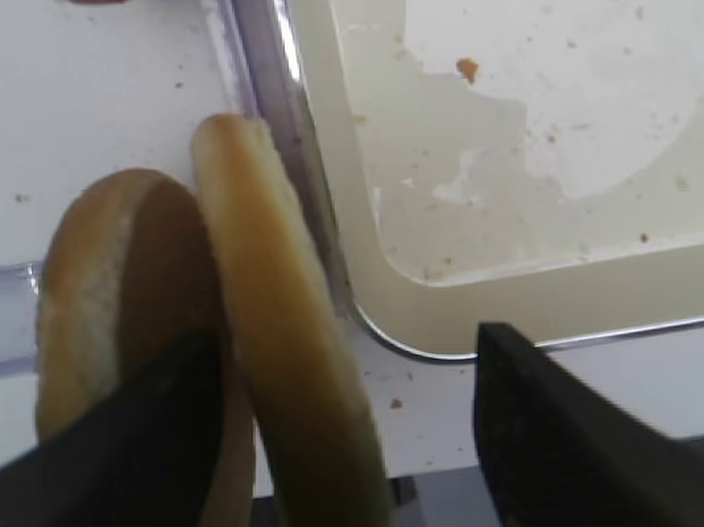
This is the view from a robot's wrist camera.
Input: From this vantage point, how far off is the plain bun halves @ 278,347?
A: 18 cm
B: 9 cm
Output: B
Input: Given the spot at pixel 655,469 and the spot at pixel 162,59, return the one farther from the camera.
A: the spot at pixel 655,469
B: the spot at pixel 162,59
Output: B
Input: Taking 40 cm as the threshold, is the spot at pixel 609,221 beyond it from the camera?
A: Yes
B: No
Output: B
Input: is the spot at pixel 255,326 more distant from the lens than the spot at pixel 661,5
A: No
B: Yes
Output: A
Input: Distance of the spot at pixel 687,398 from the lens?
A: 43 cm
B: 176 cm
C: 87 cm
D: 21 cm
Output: D
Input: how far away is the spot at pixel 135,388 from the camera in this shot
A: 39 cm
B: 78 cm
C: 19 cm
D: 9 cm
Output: D
